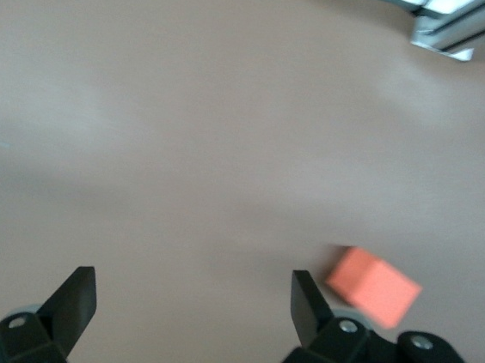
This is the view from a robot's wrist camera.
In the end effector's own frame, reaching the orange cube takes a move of 19.5 centimeters to the right, 10.6 centimeters down and 21.6 centimeters forward.
